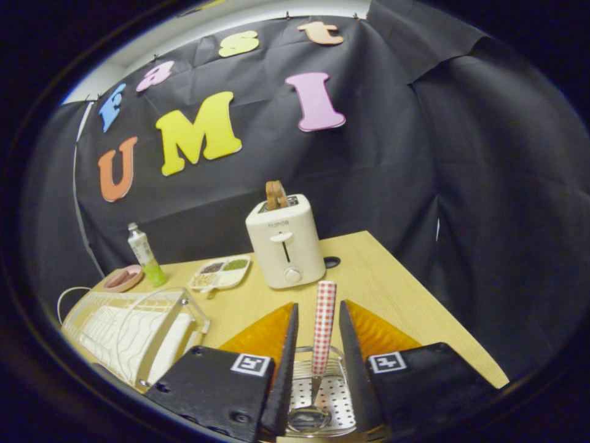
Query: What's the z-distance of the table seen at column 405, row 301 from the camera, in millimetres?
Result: ~245 millimetres
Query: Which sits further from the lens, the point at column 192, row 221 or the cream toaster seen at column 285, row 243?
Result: The point at column 192, row 221
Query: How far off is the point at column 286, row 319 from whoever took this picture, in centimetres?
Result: ~11.8 centimetres
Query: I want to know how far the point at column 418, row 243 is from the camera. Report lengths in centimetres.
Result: ~67.8 centimetres
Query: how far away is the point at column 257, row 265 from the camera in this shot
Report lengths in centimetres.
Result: ~50.5 centimetres
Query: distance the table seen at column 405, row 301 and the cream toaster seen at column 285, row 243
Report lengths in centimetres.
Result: ~22.3 centimetres
